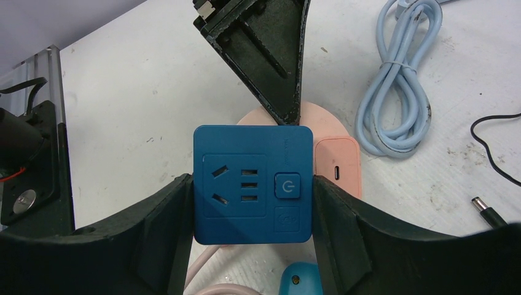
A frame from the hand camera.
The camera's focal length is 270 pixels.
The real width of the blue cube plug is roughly 6 cm.
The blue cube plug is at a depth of 13 cm.
